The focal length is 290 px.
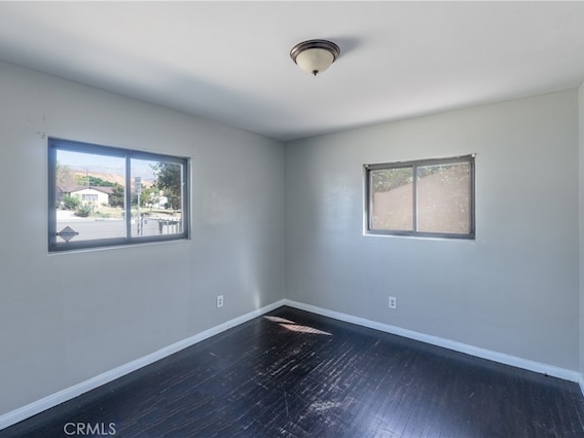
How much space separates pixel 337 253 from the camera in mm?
3884

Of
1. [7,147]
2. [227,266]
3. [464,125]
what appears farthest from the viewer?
[227,266]

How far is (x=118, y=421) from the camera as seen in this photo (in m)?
2.04

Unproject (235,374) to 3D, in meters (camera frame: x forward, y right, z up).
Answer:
(2.61, -0.50, -1.39)

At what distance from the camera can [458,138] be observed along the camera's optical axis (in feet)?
9.72

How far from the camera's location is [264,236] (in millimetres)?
4154

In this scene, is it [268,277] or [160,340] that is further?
[268,277]

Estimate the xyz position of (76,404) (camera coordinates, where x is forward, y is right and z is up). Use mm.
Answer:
(2208, -1622, -1399)

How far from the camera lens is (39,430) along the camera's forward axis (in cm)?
195

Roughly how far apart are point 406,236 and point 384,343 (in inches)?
47.4

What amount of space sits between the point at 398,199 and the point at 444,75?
1.52 m

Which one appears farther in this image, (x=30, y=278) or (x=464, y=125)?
(x=464, y=125)

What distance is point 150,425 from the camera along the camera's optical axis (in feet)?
6.55

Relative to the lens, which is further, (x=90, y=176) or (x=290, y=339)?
(x=290, y=339)

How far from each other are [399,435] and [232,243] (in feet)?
8.34

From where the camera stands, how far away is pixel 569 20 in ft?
5.10

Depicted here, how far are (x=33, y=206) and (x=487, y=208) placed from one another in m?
3.83

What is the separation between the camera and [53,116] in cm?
221

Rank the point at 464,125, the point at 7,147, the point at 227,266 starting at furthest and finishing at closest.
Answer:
1. the point at 227,266
2. the point at 464,125
3. the point at 7,147

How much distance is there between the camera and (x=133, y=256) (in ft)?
8.80

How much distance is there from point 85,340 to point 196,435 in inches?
48.1

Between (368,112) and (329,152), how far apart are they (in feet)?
3.10

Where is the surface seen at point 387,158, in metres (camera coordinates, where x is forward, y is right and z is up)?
(3.44, 1.12, 0.71)
